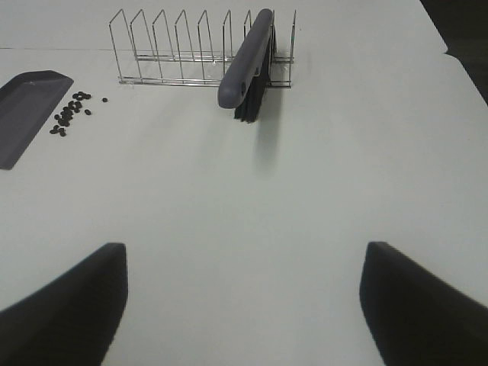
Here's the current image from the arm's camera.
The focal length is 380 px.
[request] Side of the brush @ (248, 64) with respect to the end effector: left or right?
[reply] Right.
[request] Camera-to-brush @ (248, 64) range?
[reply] About 453mm.
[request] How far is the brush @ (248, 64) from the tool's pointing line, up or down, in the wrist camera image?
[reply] Up by 28mm.
